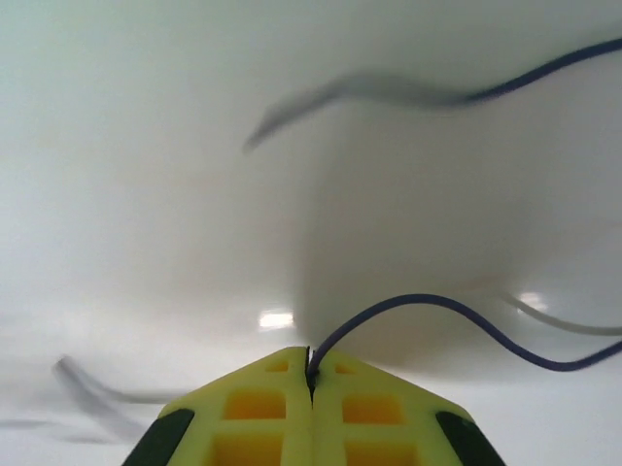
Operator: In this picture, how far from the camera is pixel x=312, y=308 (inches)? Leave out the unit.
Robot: 3.9
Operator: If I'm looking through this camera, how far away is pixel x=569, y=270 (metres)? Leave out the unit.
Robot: 0.079
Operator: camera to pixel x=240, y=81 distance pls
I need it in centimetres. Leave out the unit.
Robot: 8.3
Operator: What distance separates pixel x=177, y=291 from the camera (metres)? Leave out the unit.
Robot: 0.107
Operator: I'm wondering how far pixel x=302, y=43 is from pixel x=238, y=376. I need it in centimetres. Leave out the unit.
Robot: 6.9
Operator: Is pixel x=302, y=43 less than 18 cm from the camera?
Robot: Yes.
